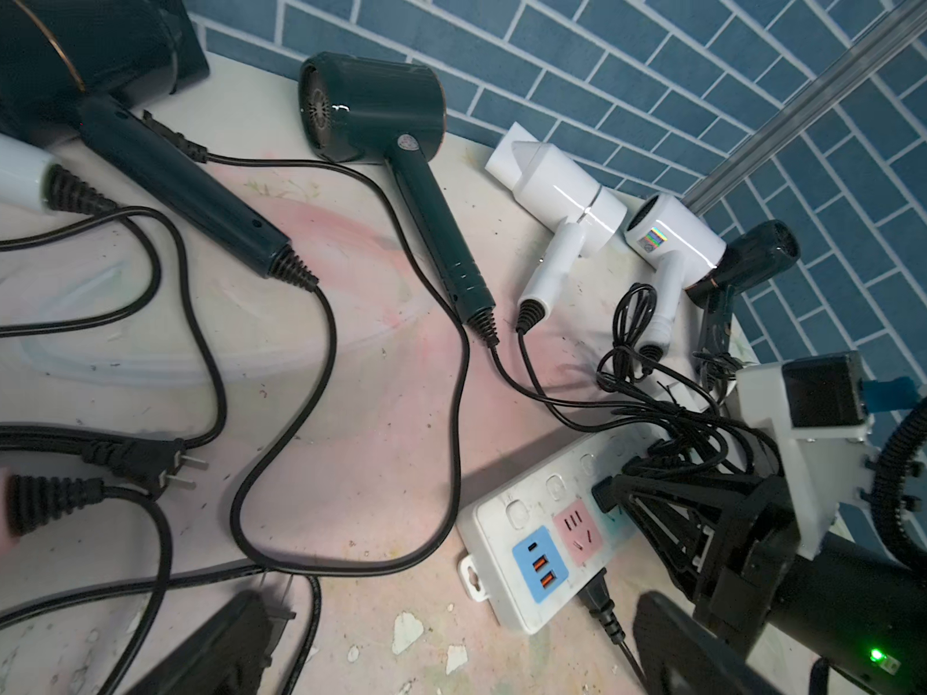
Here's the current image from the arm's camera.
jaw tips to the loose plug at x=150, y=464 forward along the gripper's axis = 8.8 centimeters
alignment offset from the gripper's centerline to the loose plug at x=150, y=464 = 14.7 centimeters left; 3.4 centimeters down
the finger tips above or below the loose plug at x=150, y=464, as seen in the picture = below
